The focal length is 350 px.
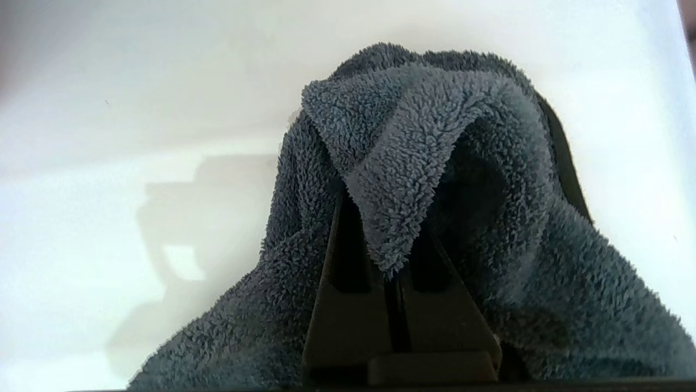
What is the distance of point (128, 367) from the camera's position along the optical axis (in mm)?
160

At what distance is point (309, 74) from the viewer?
14.9 cm

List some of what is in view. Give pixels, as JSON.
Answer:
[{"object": "towel", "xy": [435, 179]}]

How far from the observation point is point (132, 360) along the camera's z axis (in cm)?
15.9
